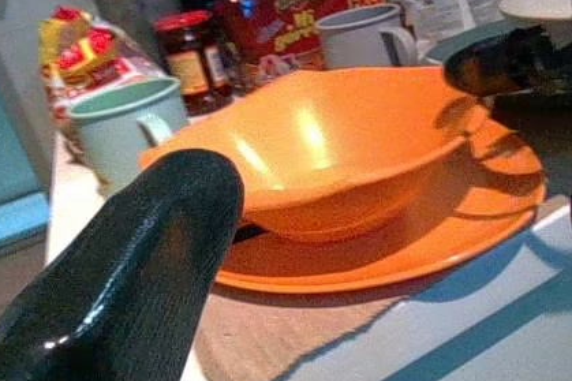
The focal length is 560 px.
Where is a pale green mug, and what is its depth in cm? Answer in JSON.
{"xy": [123, 122], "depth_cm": 37.8}
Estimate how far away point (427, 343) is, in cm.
26.0
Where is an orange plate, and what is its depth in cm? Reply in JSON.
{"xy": [483, 197], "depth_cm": 29.4}
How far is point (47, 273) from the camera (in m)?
0.064
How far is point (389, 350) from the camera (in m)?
0.251
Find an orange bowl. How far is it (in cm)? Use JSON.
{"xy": [335, 149], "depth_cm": 36.7}
